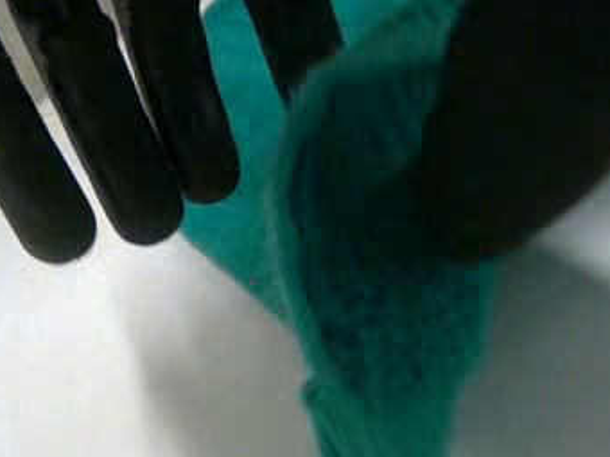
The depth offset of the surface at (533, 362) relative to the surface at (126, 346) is -91 mm.
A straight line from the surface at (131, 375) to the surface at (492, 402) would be 115 mm long.
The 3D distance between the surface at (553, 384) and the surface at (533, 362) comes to 6 mm.
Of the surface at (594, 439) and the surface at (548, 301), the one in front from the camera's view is the surface at (594, 439).
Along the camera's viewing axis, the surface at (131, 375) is 203 mm out.
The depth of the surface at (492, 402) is 125 mm.
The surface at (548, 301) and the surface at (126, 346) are 134 mm apart.
